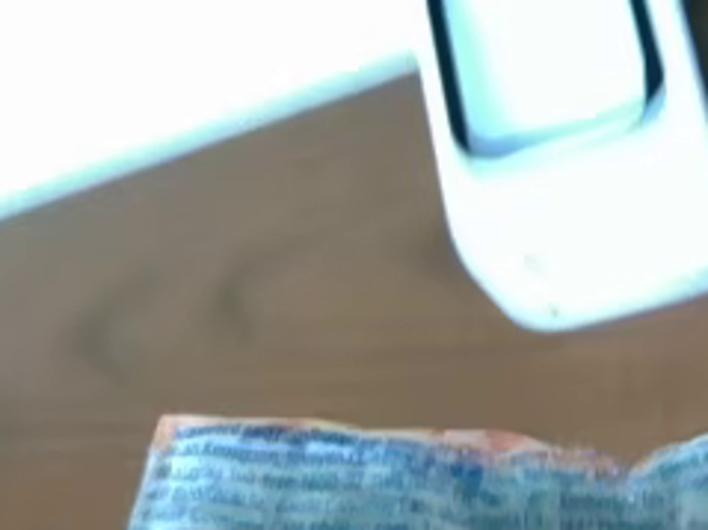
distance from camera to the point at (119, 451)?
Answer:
42.8 cm
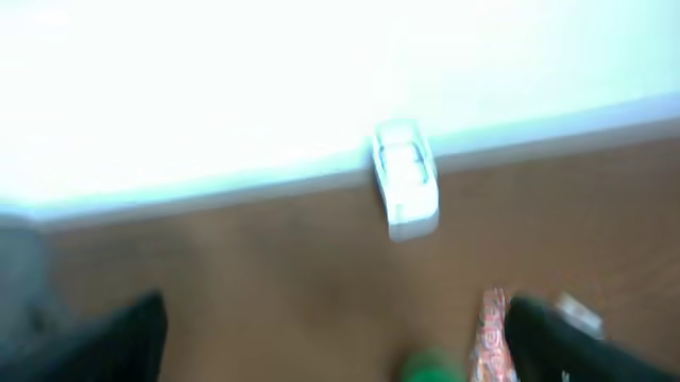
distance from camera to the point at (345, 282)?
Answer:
51.1 cm
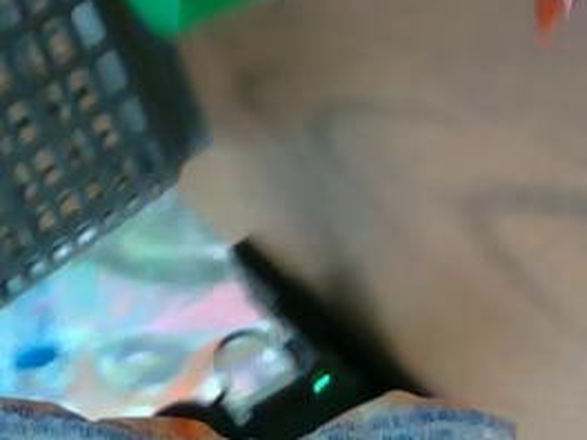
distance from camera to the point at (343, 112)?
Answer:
31.7 cm
